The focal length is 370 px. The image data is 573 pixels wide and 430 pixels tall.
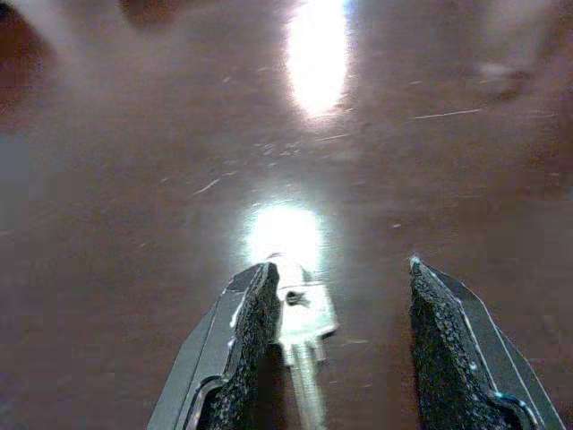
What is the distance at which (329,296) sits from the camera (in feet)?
0.391

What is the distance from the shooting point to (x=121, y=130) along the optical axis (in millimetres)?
186

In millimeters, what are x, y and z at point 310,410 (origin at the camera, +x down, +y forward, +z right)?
(54, 100, 6)

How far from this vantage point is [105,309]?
0.125 m

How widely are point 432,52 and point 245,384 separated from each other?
0.200 m

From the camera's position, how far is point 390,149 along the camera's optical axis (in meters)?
0.158

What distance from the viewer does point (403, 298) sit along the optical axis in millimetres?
117

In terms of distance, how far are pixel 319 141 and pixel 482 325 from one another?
0.109 metres

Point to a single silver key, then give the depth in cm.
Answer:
(303,322), 11.4 cm

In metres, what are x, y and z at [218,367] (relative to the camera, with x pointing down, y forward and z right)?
(0.029, 0.069, -0.013)

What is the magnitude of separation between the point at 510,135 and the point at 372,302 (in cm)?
10.2

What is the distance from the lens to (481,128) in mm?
162

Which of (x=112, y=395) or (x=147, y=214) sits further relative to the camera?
(x=147, y=214)

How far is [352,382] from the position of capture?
0.338ft

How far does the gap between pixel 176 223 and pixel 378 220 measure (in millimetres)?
78

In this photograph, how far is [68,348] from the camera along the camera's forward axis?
117 millimetres

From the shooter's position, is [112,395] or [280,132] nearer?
[112,395]

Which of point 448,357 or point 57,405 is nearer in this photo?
point 448,357
